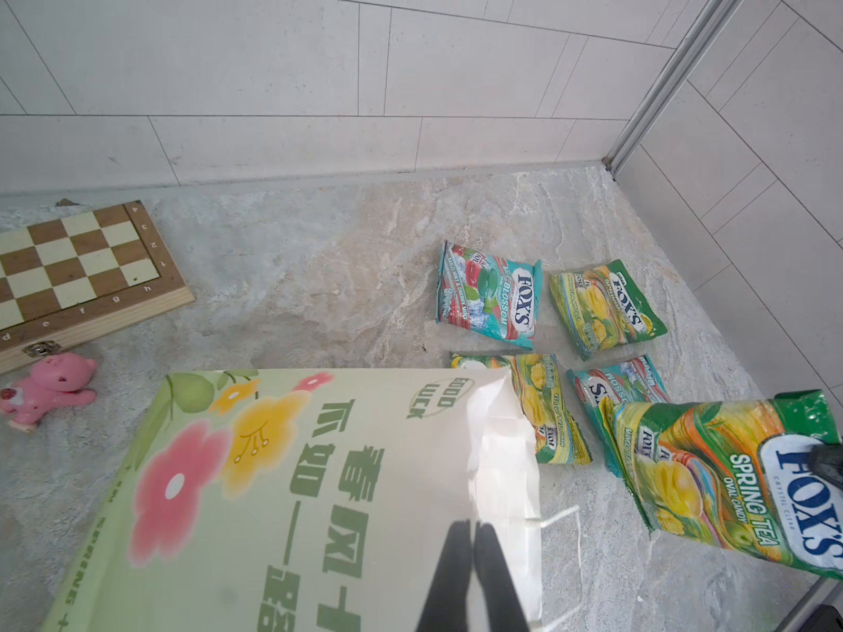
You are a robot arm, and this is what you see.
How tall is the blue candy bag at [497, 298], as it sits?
2.4 centimeters
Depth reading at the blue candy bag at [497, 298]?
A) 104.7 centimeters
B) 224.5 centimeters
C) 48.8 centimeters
C)
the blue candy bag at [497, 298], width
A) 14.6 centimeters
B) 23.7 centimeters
A)
